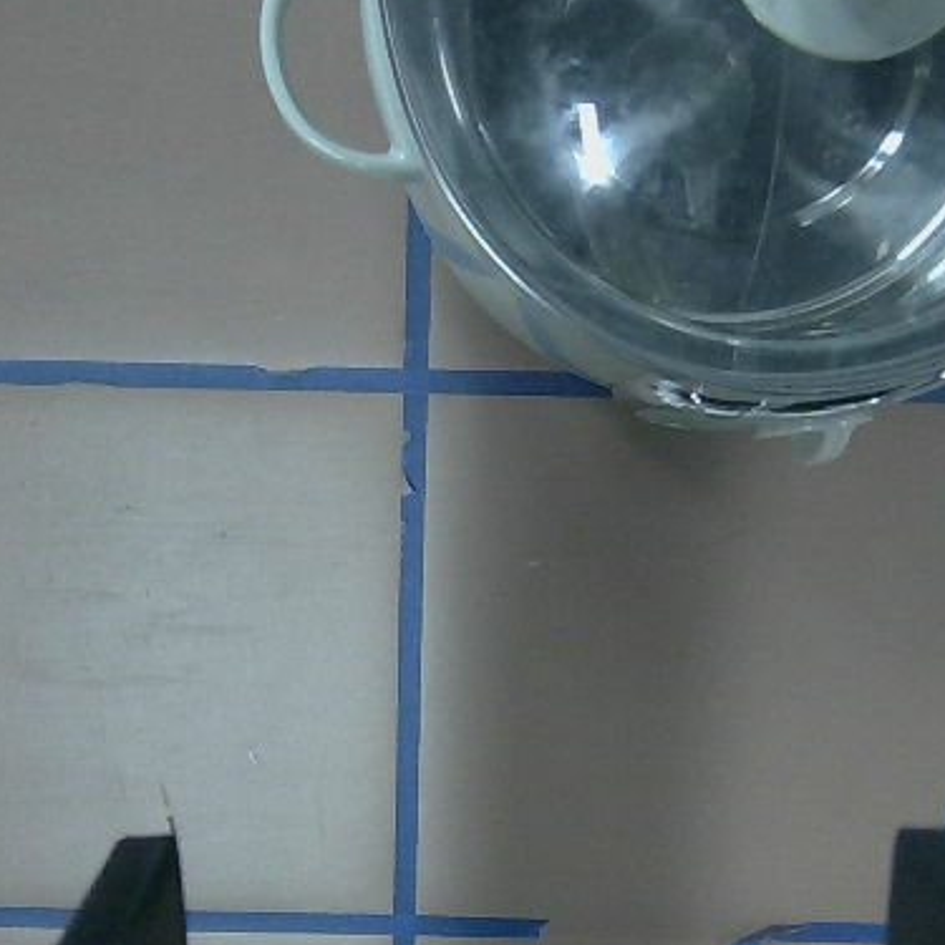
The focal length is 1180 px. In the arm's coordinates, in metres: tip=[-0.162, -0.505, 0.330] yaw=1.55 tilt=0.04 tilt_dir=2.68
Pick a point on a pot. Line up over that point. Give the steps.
Pot: pixel (762, 202)
Going straight down, the gripper lands at: (483, 535)
Gap right in the image: about 0.096 m
Gap up in the image: about 0.121 m
Image right, in the arm's axes = (cos(yaw), sin(yaw)) = (cos(1.55), sin(1.55)) = (0.021, 1.000)
Image up, in the arm's axes = (-sin(yaw), cos(yaw)) = (-1.000, 0.021)
Move = gap right * image right + gap up * image up = 0.096 * (0.021, 1.000) + 0.121 * (-1.000, 0.021) = (-0.119, 0.099) m
Goal = tip + move = (-0.162, -0.505) + (-0.119, 0.099) = (-0.281, -0.406) m
Distance to move = sqrt((-0.119)^2 + 0.099^2) = 0.155 m
Lined up before moving (within 0.02 m)? 0.155 >= 0.02, so no
